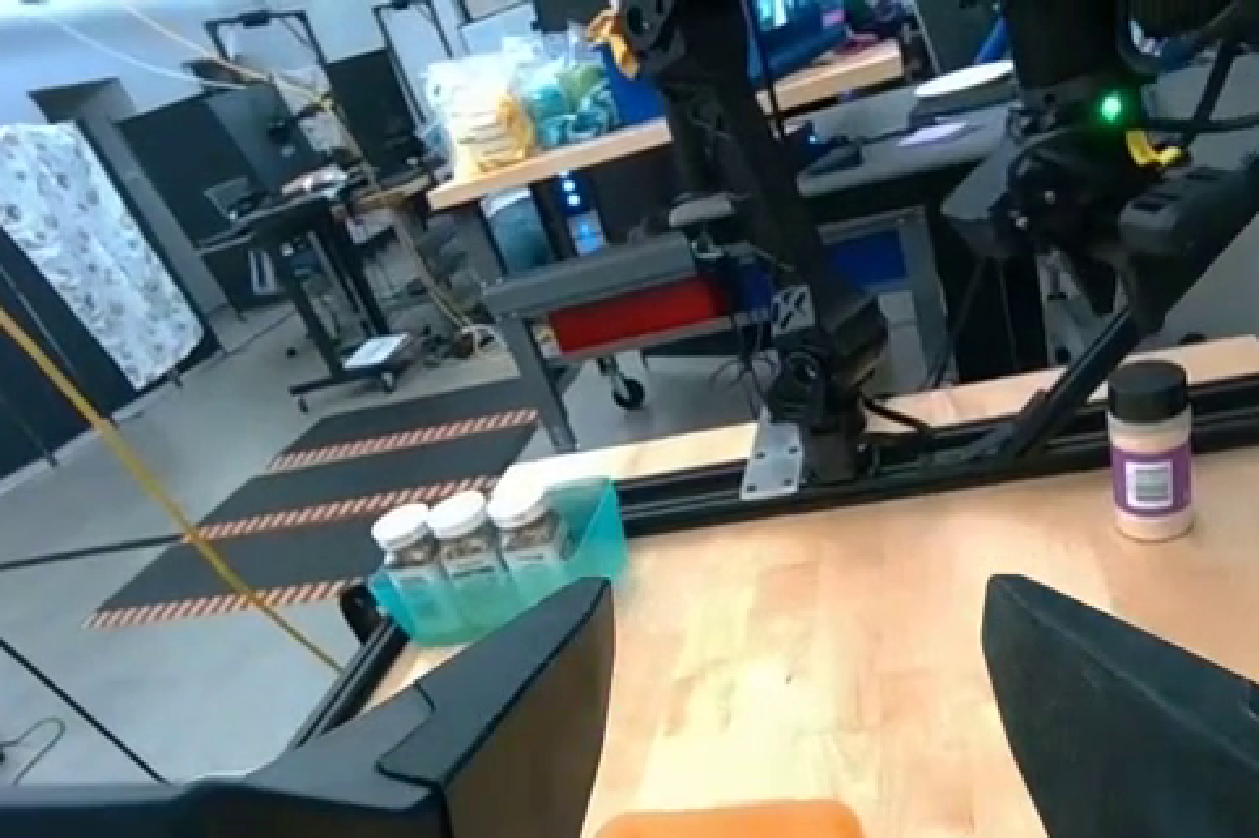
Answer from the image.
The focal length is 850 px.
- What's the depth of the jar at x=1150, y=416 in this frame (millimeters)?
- about 513 mm
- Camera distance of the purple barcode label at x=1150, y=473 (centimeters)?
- about 52.9 cm
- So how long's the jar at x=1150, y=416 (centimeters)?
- about 11.6 cm
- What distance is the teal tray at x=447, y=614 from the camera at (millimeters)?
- about 665 mm
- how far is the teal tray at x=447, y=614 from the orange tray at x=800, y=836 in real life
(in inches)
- about 15.2 in
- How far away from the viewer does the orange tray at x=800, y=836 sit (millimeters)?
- about 371 mm
